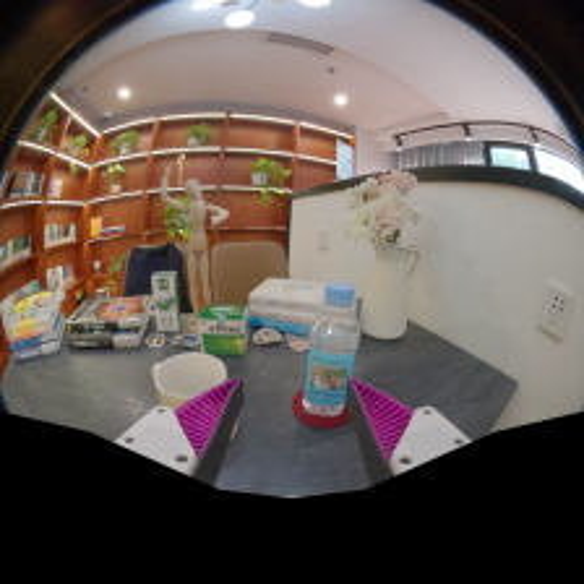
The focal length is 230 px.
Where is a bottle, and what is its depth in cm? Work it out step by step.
Location: (335, 335)
Opposite edges: (312, 347), (356, 352)
Span in pixels = sqrt((356 - 312)^2 + (352 - 347)^2) = 44 px
Actual span: about 4.7 cm
Distance from the camera = focal length * actual span / span in pixels = 230 * 4.7 / 44 = 24.6 cm
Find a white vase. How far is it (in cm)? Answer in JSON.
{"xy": [384, 308], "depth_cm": 46.1}
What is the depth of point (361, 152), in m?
2.36
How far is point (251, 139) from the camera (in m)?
2.13
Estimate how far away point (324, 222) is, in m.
1.00
